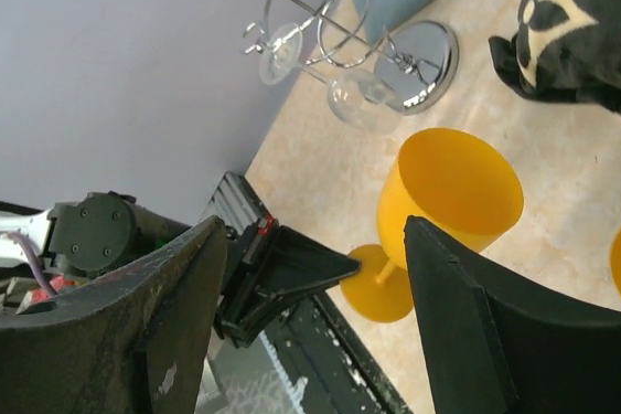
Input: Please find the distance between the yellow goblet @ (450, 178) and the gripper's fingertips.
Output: ~144 mm
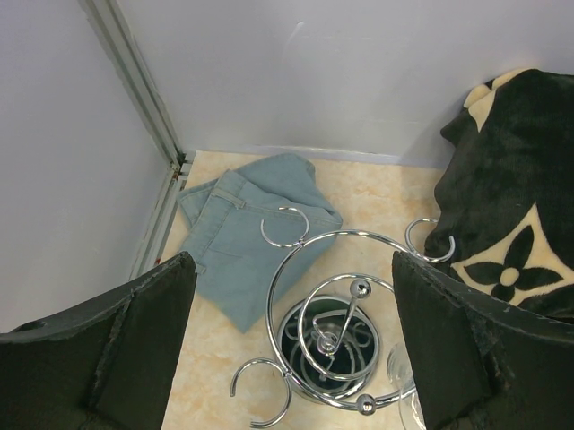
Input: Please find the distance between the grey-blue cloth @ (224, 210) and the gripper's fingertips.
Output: ~443 mm
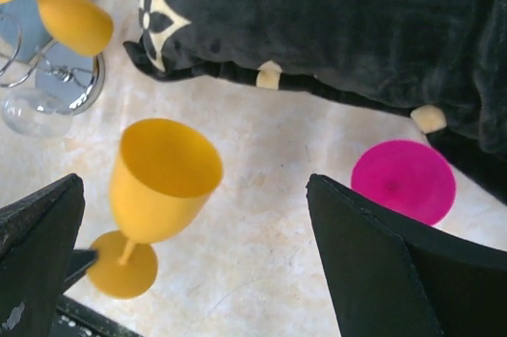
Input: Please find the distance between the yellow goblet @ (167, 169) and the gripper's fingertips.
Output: ~147 mm
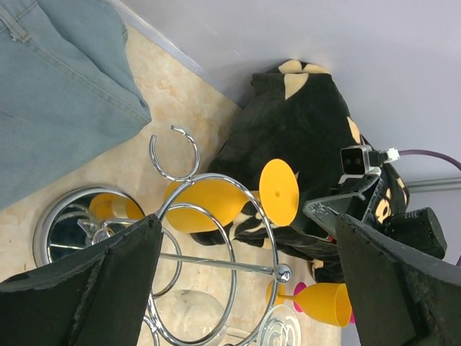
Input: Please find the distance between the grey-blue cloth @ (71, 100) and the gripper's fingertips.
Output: ~331 mm
